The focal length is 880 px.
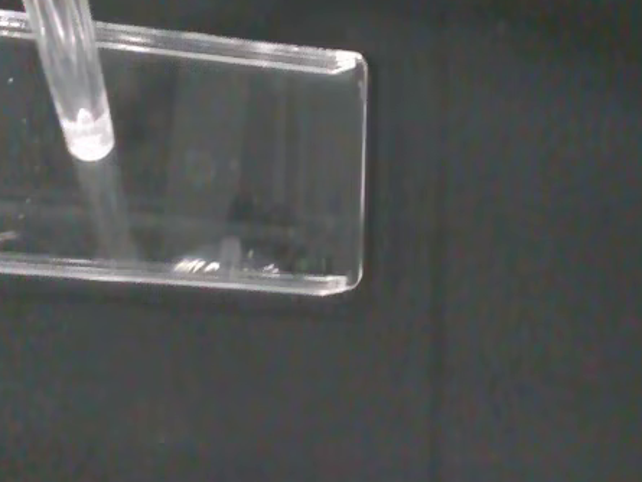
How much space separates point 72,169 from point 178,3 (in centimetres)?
8.0

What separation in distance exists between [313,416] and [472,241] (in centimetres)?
9.0

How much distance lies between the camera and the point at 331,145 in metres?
0.336

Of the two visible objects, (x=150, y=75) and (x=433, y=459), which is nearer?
(x=433, y=459)

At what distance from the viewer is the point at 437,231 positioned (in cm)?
33.2

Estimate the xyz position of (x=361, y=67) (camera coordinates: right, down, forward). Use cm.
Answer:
(1.6, -6.9, 34.9)

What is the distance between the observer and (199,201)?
12.63 inches

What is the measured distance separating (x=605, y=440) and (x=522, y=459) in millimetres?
32

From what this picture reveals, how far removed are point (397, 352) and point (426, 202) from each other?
0.060 meters

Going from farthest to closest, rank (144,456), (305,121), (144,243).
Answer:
(305,121), (144,243), (144,456)

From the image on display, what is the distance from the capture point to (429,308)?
322 mm

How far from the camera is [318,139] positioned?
336 millimetres

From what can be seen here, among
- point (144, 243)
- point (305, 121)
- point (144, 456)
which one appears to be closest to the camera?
point (144, 456)

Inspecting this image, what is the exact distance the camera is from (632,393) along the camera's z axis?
32.3cm

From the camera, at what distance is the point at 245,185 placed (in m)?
0.325

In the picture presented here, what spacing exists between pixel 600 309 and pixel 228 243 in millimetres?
142

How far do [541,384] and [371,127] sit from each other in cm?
11.6

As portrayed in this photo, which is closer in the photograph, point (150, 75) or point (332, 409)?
point (332, 409)

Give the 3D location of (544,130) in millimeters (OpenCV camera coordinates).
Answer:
(90, -45, 353)

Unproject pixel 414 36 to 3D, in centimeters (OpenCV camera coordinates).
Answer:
(3.8, -8.3, 35.8)

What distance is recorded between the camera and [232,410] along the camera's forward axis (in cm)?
30.0

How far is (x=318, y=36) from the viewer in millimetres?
351

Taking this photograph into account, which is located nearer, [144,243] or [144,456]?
[144,456]
